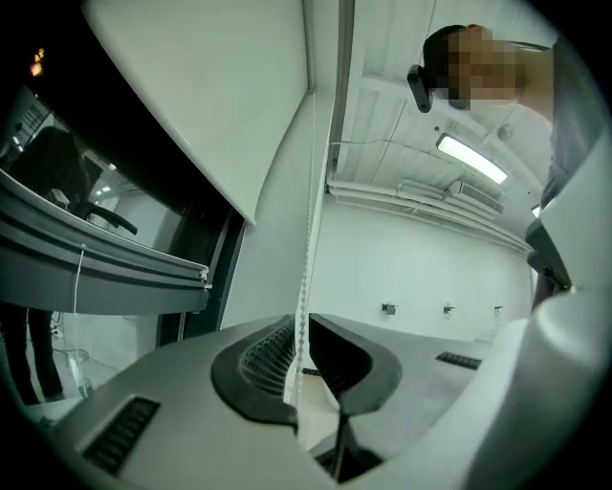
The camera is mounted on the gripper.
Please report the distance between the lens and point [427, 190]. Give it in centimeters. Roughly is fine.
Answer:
157 cm
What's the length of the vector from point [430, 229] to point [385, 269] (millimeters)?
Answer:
1062 mm
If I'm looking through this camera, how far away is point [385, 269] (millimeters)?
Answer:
1769 mm
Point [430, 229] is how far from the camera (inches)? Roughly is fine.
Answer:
73 in
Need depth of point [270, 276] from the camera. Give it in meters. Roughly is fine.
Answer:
0.43 m
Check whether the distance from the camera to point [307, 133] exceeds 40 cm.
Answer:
yes
